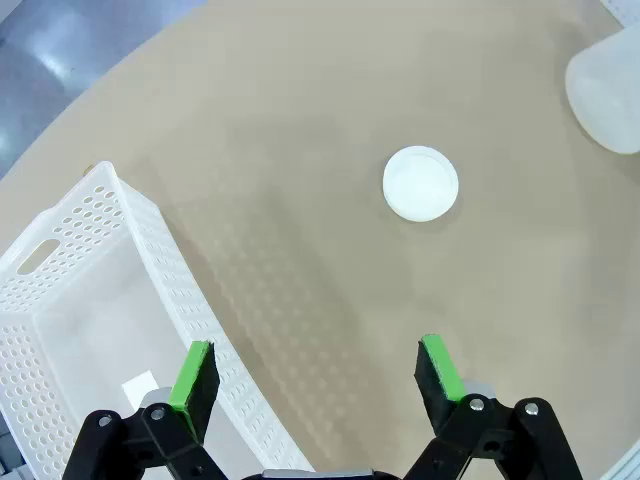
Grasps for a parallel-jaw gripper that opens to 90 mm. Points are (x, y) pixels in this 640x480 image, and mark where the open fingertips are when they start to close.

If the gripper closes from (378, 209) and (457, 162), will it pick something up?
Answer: Yes

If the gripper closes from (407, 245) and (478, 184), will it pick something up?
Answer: No

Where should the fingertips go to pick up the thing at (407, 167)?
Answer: [[374, 158], [464, 213]]

